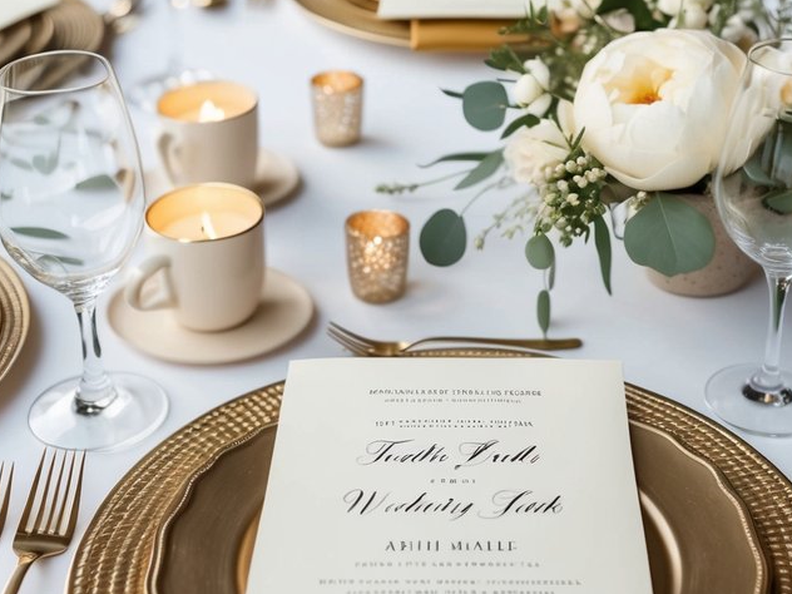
Query: please estimate depth for the wine glass at pixel (72, 226)
Result: 101.0 cm
Query: please estimate depth for the surface at (19, 187)
Result: 100.0 cm
Query: please estimate depth for the surface at (9, 26)
Result: 151.0 cm
Query: please estimate depth for the surface at (671, 557)
Result: 92.6 cm
Query: please estimate depth for the surface at (646, 466)
Result: 98.4 cm
